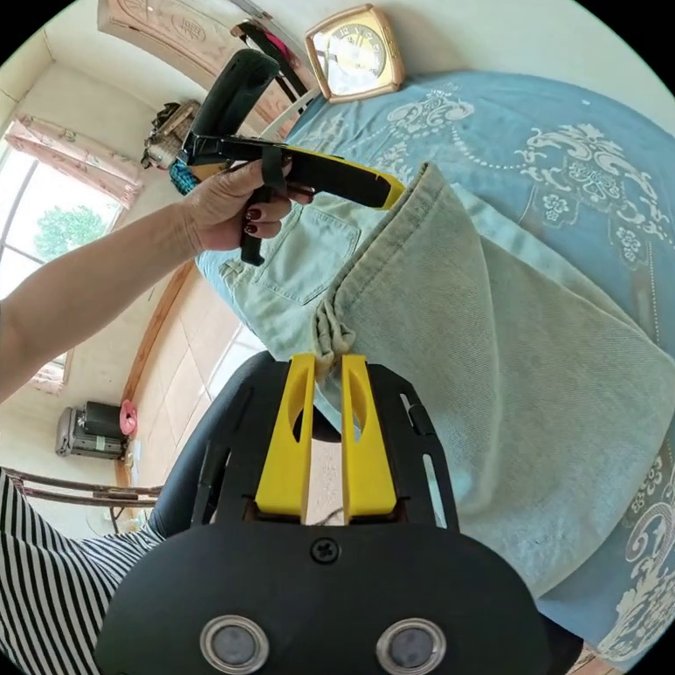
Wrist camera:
Need depth of the point at <542, 381> from the camera. [centimeters]
Answer:
18.6 cm.
Need depth of the point at <131, 523> from the camera. [centimeters]
Answer:
160.7 cm.
Need depth of the point at <212, 311> from the camera. [centimeters]
Answer:
191.3 cm.
Need depth of the point at <332, 144> from the camera. [centimeters]
Answer:
62.0 cm.
Need depth of the point at <262, 223> from the camera. [centimeters]
Answer:
22.9 cm.
